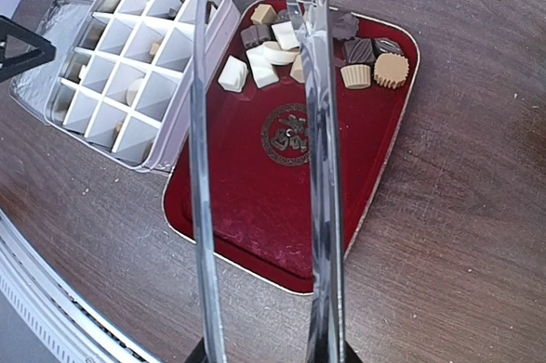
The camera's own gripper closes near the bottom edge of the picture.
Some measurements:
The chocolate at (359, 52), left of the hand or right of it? right
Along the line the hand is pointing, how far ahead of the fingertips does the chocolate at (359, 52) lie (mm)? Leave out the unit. 201
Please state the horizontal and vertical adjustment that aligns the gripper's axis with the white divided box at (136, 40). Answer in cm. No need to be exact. 13 left, 10 up
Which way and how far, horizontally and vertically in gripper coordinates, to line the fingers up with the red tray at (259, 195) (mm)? 9 left, 34 down
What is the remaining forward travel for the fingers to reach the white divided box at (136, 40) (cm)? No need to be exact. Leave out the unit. 24
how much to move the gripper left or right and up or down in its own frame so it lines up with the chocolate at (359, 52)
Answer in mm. 74 right, 88 up
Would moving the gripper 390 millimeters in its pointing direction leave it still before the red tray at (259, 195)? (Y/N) N
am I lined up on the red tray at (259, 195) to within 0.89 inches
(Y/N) N
